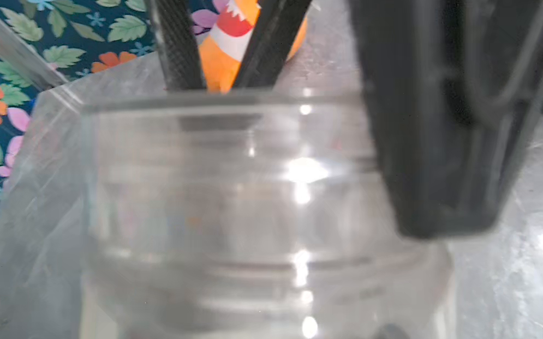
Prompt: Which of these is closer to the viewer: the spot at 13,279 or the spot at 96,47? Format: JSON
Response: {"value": "spot at 13,279"}

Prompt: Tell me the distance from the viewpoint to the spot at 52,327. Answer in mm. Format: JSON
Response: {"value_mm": 434}

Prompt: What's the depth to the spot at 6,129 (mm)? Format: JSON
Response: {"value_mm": 602}

